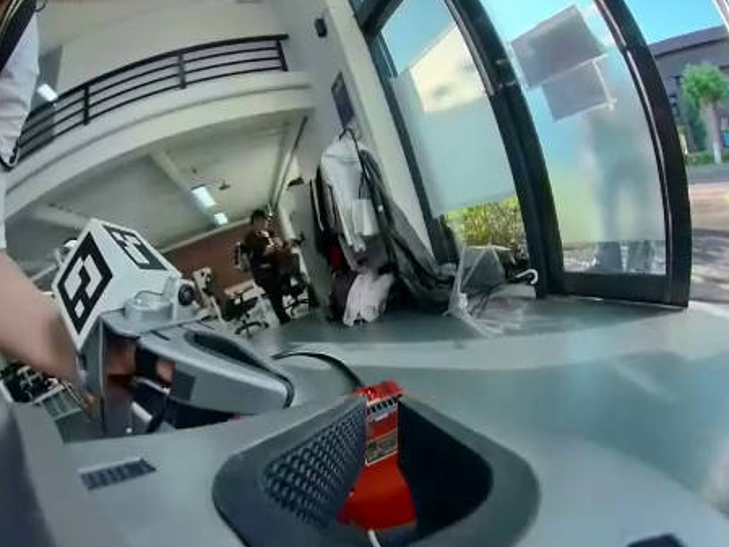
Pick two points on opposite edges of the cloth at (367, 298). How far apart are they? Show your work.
Actual span ≈ 38.2 cm
Opposite edges: (360, 319), (376, 273)
Span in the image = √((376 - 360)² + (319 - 273)²) = 49 px
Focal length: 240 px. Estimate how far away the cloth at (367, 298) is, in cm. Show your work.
Depth = focal length × actual span / span in the image = 240 × 38.2 / 49 = 187.1 cm
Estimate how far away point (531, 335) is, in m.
1.024
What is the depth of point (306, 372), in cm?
139.1
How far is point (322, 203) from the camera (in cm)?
198.0
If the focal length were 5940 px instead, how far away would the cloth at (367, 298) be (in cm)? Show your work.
Depth = focal length × actual span / span in the image = 5940 × 38.2 / 49 = 4630.8 cm
